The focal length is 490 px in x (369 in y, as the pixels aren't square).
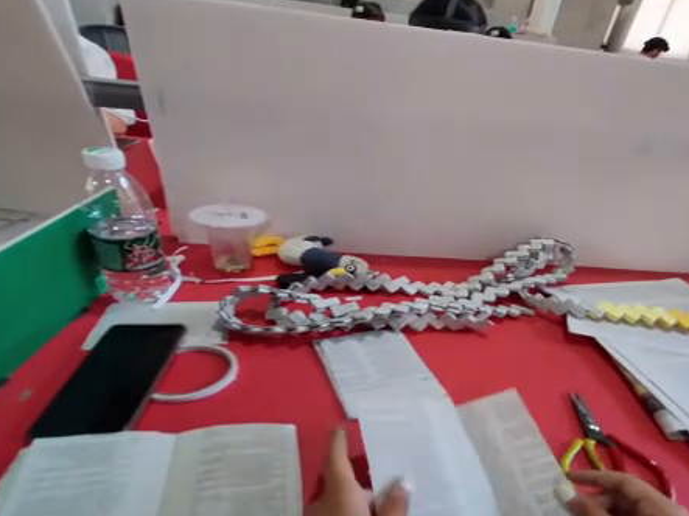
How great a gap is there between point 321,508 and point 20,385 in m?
0.338

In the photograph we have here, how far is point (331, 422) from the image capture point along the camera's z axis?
442 mm

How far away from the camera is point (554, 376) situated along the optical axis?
0.485 m

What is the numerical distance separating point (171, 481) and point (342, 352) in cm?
21.1

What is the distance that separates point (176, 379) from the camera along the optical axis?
497 mm

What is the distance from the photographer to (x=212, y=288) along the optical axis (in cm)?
65.1

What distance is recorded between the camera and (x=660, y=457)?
38.7 cm

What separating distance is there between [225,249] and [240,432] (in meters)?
0.345

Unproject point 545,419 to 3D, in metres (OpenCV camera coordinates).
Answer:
(0.194, 0.207, 0.434)

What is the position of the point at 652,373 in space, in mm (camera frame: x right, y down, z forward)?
(344, 172, 484)

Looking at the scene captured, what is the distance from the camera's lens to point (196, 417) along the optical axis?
45.3cm

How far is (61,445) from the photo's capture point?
409 mm

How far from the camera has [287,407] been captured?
460mm

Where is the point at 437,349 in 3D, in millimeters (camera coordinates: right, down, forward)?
(108, 139, 541)

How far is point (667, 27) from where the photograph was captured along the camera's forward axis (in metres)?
4.324
